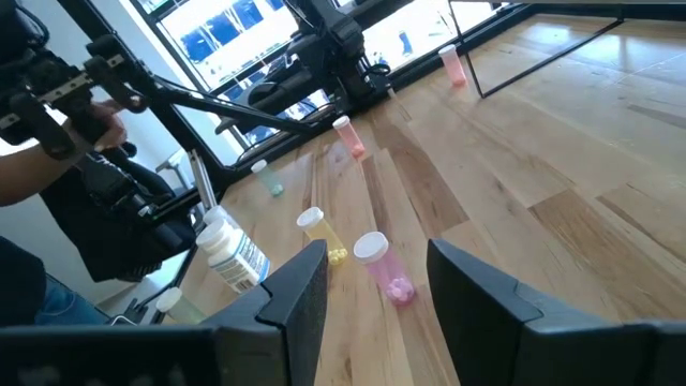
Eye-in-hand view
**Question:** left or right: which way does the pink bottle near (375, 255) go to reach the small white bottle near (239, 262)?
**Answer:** left

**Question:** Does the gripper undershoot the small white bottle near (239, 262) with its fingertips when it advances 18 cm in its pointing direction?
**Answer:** yes

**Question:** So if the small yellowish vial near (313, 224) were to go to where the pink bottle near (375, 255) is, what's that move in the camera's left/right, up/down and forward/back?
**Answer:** right: 5.4 cm, down: 1.5 cm and back: 8.3 cm

